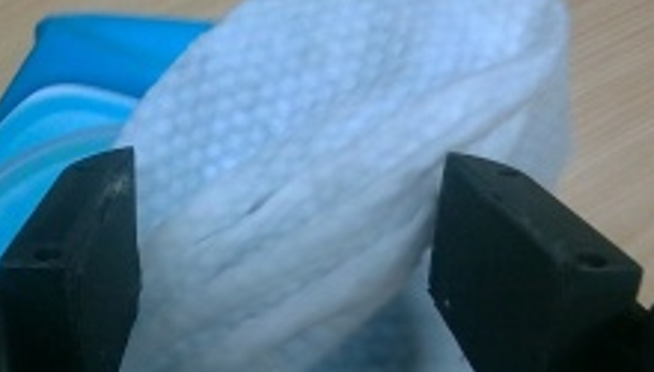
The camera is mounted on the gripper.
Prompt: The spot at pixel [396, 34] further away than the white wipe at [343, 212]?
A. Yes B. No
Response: A

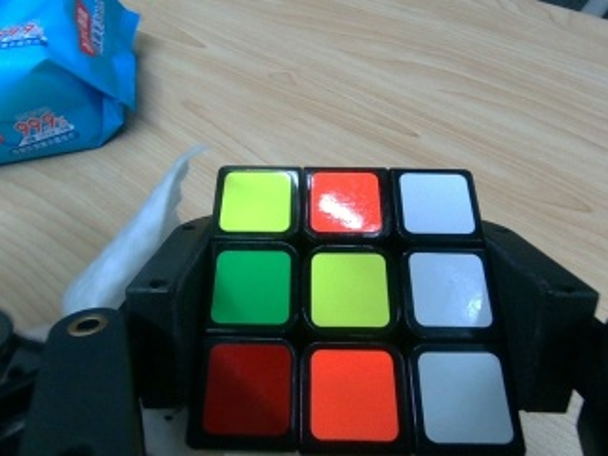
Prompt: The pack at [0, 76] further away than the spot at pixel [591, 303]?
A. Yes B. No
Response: A

